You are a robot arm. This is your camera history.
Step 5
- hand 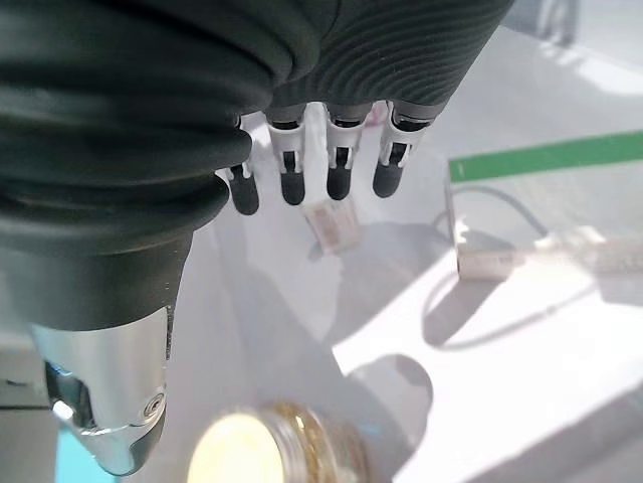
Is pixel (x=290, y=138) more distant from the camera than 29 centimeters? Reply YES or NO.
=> NO
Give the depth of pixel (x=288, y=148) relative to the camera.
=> 15.3 centimeters
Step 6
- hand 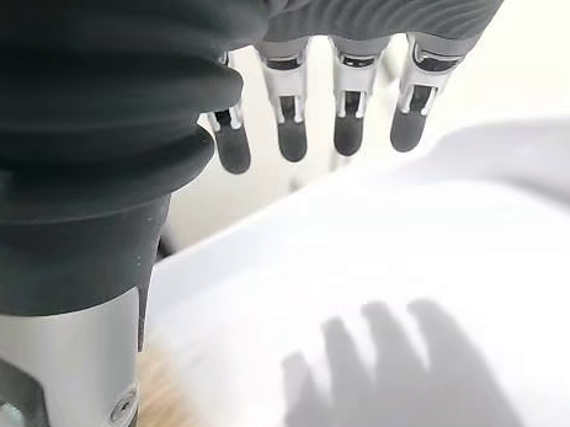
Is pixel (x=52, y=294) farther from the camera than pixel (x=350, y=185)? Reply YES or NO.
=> NO
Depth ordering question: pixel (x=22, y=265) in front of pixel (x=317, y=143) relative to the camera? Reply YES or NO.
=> YES
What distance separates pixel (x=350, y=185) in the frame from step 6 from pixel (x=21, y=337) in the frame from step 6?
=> 34.6 centimeters
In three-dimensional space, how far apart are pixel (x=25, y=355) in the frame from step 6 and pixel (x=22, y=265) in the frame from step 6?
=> 1.9 centimeters
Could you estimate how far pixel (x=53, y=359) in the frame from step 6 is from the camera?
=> 7.0 centimeters
